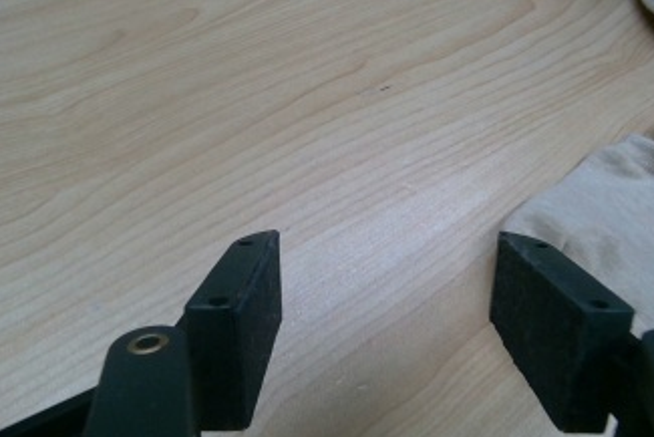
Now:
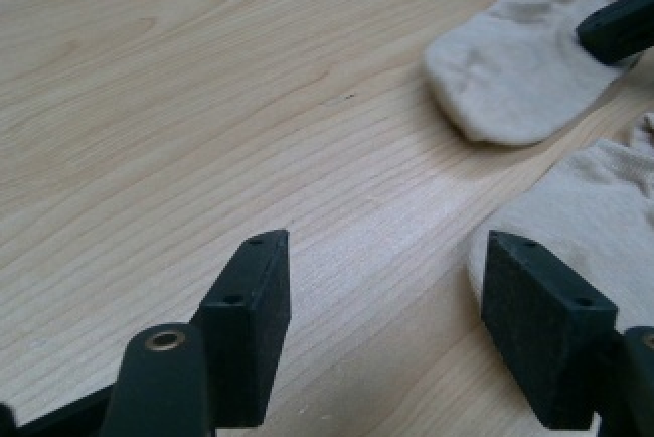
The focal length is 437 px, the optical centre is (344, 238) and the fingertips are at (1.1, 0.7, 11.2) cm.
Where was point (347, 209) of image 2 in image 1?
[383, 195]
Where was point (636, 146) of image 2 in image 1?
out of view
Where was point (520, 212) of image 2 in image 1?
[551, 202]
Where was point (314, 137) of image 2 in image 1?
[351, 126]
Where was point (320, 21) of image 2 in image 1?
[356, 15]
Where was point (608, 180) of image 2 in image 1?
[639, 175]
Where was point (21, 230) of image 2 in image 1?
[76, 204]
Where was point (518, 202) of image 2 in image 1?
[549, 193]
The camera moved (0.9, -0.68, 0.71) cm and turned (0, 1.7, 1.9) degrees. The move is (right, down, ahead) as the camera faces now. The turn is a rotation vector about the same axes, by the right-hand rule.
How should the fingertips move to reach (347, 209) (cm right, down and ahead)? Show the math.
In image 1: (383, 195)
Lens distortion: small
Without the rotation = (383, 195) rotated by (0, -1.7, -1.9) degrees = (369, 194)
Disparity in x = 369 - 347 = 22 px
Pixels from centre = 369 - 344 = 25 px
Depth = (focal length · move right - pixels from centre · move ahead) / disparity = (437 · 0.9 - 25 · 0.71) / 22 = (393.3 - 17.75) / 22 = 375.55 / 22 = 17.1 cm
Right of the camera = (x - centre x) · depth / focal length = (347 - 344) · 17.1 / 437 = 0.1 cm
Down from the camera = (y - centre y) · depth / focal length = (209 - 238) · 17.1 / 437 = -1.1 cm
Offset = (right, down, depth) - fingertips = (0.1, -1.1, 17.1) - (1.1, 0.7, 11.2) = (-1.0, -1.8, 5.9) cm
Would the fingertips close on that exact spot? no
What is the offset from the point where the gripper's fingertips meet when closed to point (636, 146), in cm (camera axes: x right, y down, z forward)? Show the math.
In image 1: out of view, so can't triangulate
Estimated depth ≈ 19.2 cm
Right of the camera ≈ 13.0 cm
Down from the camera ≈ -4.1 cm
Offset = (right, down, depth) - fingertips = (13.0, -4.1, 19.2) - (1.1, 0.7, 11.2) = (11.9, -4.8, 8.0) cm
Would the fingertips close on that exact spot? no
